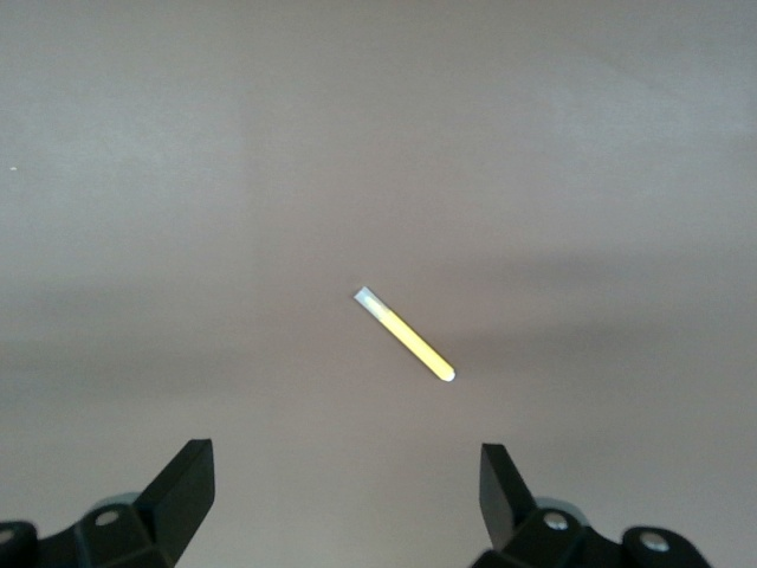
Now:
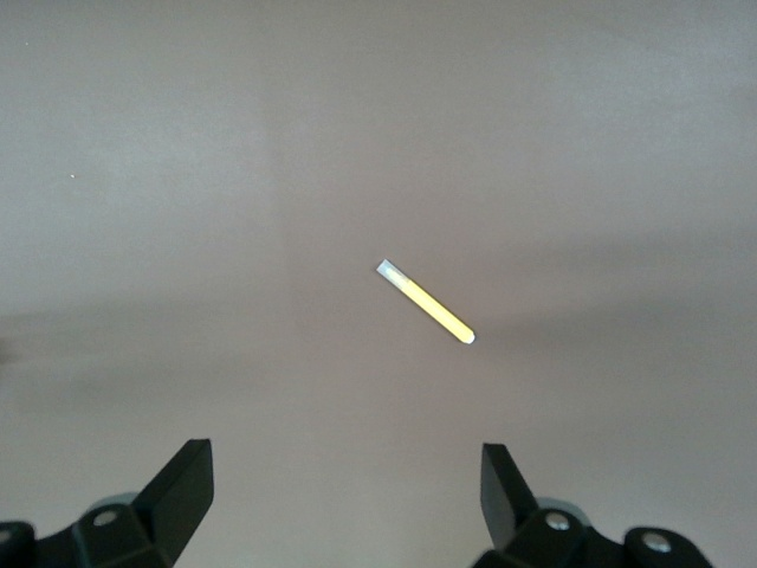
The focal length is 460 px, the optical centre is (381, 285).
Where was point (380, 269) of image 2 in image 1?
[358, 296]
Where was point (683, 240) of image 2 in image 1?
[672, 287]
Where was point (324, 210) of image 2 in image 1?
[302, 228]
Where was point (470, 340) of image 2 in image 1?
[449, 378]
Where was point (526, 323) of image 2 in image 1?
[509, 363]
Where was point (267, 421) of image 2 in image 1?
[222, 454]
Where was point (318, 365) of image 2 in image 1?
[283, 395]
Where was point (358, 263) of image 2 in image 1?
[335, 287]
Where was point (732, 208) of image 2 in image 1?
[722, 258]
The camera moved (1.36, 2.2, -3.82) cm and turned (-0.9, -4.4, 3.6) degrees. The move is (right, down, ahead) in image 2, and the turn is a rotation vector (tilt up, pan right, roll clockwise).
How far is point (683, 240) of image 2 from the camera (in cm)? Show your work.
Same point in image 1: (672, 287)
Lens distortion: small
With the camera's turn undone = (672, 287) rotated by (0.9, 4.4, -3.6) degrees = (723, 259)
Shift in x = 723 - 683 = 40 px
Pixels from centre = 723 - 381 = 342 px
Depth = (focal length * move right - pixels from centre * move ahead) / shift = (460 * 1.36 - 342 * (-3.82)) / 40 = (625.6 - (-1306.44)) / 40 = 1932.04 / 40 = 48.3 cm
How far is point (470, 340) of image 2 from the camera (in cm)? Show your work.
Same point in image 1: (449, 378)
Lens distortion: small
With the camera's turn undone = (449, 378) rotated by (0.9, 4.4, -3.6) degrees = (491, 366)
Shift in y = 366 - 340 = 26 px
Pixels from centre = 366 - 285 = 81 px
Depth = (focal length * move down - pixels from centre * move ahead) / shift = (460 * 2.2 - 81 * (-3.82)) / 26 = (1012 - (-309.42)) / 26 = 1321.42 / 26 = 50.8 cm
